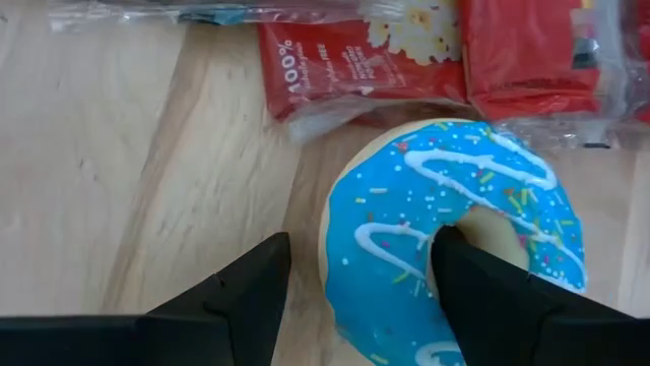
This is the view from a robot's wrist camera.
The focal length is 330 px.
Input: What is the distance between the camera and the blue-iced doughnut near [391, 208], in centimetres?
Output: 8 cm
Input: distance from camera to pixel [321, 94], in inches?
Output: 4 in
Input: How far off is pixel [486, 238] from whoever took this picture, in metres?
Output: 0.09 m
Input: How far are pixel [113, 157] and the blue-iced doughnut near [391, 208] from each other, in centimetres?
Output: 8 cm
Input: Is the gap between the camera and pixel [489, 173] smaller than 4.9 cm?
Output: no
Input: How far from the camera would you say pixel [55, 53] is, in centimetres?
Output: 10 cm
